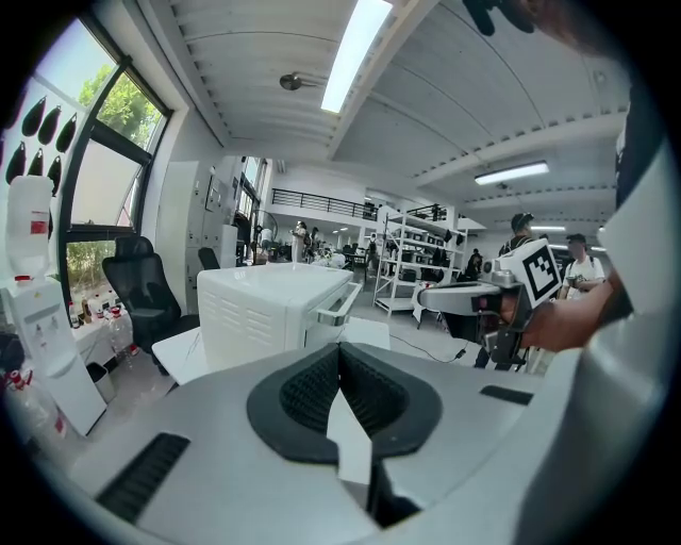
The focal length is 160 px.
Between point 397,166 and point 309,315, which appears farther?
point 397,166

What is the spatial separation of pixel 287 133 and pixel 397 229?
2.549 meters

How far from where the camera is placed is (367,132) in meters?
1.956

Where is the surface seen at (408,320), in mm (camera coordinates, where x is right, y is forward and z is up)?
(1256, 2699, -953)

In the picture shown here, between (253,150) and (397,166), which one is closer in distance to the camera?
(253,150)

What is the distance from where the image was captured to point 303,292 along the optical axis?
25.9 centimetres

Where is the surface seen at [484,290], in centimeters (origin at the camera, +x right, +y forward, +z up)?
(18.3, 16.0, -2.7)

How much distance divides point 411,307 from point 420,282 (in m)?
0.510

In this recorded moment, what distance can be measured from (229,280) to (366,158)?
325.8 centimetres

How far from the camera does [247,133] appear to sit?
2.031 m

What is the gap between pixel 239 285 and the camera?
23.9 centimetres

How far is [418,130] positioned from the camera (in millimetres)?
1697

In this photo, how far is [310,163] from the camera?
8.701 ft

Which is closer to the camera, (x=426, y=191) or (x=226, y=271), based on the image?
(x=226, y=271)

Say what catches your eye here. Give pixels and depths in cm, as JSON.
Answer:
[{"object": "oven", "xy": [272, 309], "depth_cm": 21.4}]

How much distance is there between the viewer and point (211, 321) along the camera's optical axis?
0.851ft

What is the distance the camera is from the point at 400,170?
9.603 feet

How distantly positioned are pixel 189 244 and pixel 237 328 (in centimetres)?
174.6
